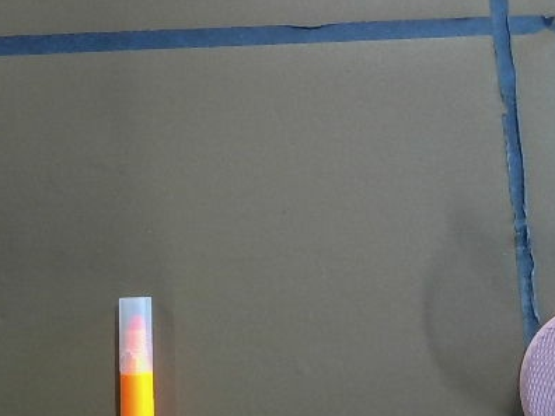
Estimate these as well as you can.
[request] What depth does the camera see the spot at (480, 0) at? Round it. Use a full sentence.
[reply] The camera is separated from the spot at (480, 0) by 0.35 m.
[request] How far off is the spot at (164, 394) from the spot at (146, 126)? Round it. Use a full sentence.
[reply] Going straight from the spot at (146, 126) to the spot at (164, 394) covers 0.13 m.
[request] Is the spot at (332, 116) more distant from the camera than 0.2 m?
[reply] yes
